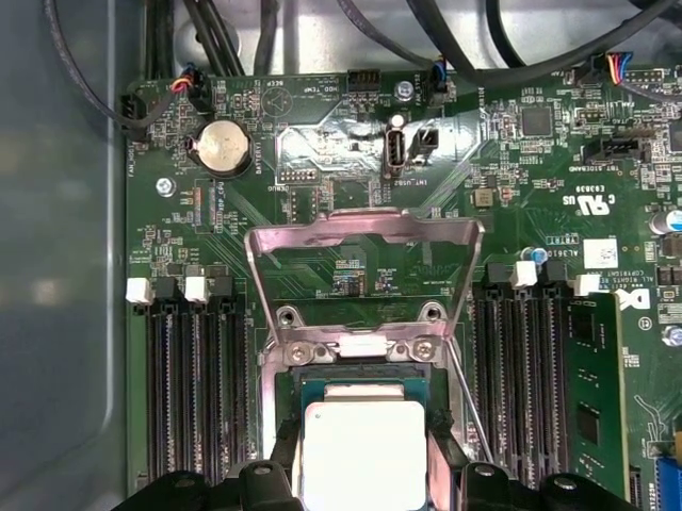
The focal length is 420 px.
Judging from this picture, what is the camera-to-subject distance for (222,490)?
10.1cm

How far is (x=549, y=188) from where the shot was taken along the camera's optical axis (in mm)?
165

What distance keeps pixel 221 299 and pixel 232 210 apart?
3.5 cm

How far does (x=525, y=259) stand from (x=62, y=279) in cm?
16.3

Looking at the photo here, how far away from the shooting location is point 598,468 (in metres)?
0.140

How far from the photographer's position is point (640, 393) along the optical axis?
0.162 meters

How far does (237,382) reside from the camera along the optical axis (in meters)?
0.161

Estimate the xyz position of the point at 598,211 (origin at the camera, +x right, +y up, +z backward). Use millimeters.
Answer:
(102, 20, -165)

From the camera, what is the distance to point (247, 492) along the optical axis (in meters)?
0.096

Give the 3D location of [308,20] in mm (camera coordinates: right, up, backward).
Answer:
(-14, 106, -184)

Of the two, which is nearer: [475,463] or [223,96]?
[475,463]

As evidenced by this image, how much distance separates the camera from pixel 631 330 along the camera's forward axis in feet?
0.534

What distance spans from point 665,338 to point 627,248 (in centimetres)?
3.8

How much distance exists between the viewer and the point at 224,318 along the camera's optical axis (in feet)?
0.527

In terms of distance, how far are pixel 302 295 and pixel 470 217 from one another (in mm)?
72

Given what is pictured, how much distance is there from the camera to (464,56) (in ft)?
0.459

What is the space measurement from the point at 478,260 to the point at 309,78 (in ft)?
0.323

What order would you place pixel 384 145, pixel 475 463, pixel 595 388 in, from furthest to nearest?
1. pixel 384 145
2. pixel 595 388
3. pixel 475 463

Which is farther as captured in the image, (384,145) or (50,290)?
(384,145)

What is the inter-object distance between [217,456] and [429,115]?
0.156 meters

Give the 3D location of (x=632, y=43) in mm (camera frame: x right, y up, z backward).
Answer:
(126, 94, -179)

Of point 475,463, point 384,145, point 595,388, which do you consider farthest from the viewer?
point 384,145
